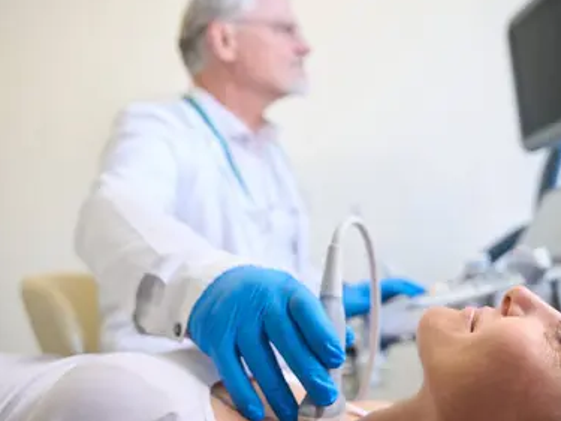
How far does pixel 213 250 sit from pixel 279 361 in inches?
7.5

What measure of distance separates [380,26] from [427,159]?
0.38m

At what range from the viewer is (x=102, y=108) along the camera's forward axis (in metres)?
1.98

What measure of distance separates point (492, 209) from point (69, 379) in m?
1.27

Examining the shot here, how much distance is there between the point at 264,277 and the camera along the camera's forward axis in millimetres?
707

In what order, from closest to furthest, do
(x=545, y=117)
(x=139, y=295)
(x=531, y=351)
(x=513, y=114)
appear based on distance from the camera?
1. (x=531, y=351)
2. (x=139, y=295)
3. (x=545, y=117)
4. (x=513, y=114)

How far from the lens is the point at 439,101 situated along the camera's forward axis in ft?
5.68

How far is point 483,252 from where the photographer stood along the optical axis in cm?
146

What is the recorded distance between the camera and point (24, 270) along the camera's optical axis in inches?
78.9

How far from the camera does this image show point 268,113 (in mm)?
1887

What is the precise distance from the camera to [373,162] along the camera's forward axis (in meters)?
1.79

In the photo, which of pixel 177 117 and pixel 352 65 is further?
pixel 352 65

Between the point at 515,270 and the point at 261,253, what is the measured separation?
0.49 metres

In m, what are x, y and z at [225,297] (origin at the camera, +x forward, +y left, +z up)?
(0.71, 0.06, -0.09)

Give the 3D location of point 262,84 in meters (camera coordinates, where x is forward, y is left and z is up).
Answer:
(1.43, 0.04, 0.26)

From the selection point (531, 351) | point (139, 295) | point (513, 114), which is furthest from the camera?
point (513, 114)

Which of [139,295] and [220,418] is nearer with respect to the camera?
[220,418]

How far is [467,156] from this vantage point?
5.55 feet

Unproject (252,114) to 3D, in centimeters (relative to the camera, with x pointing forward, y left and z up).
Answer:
(146, 6, 20)

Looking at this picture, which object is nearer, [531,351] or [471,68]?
[531,351]

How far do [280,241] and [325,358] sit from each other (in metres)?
0.71

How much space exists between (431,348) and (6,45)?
1806 millimetres

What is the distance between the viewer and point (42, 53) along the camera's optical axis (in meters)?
2.02
